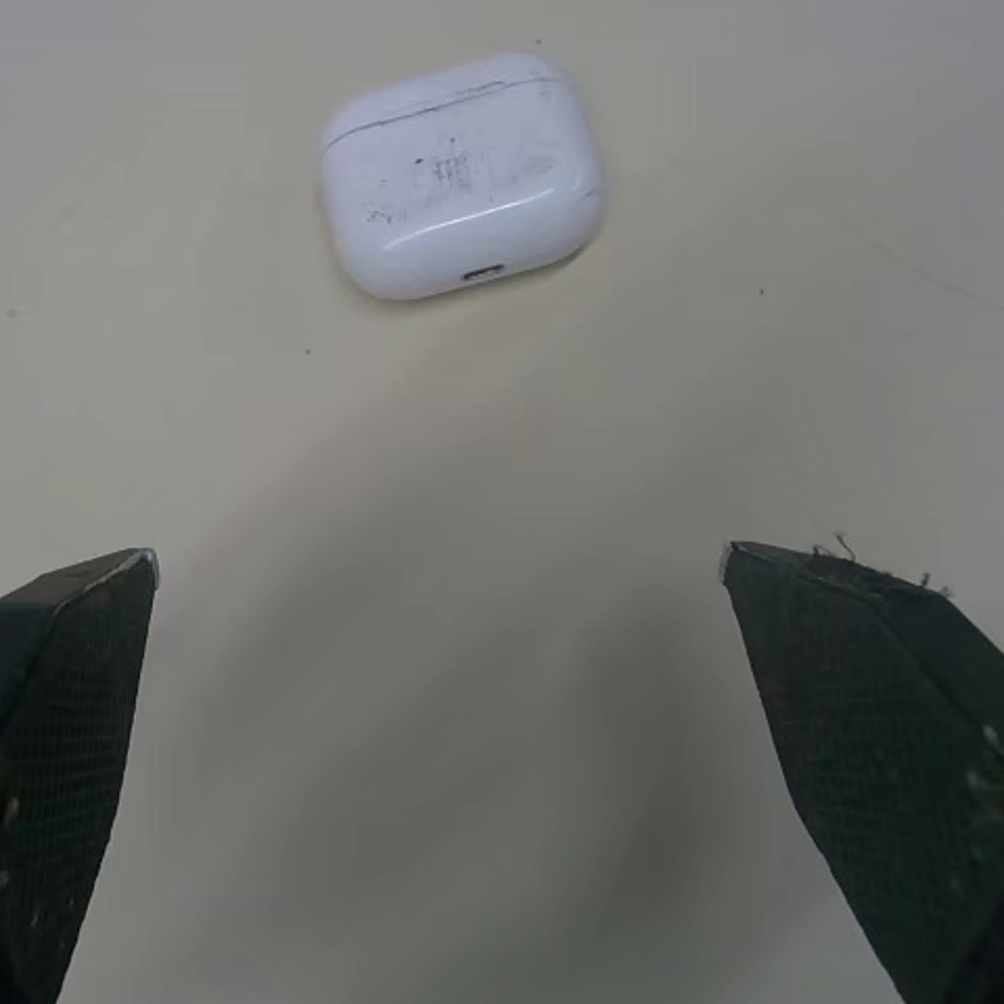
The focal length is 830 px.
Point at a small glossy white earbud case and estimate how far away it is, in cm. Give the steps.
Pixel: (465, 178)
Edge pixels: (326, 213), (595, 140)
Span in pixels = sqrt((595 - 326)^2 + (213 - 140)^2) = 279 px
Real span: about 4.9 cm
Distance = focal length * real span / span in pixels = 830 * 4.9 / 279 = 14.6 cm
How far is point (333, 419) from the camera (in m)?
0.150
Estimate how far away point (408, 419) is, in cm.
14.8
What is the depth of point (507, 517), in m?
0.138
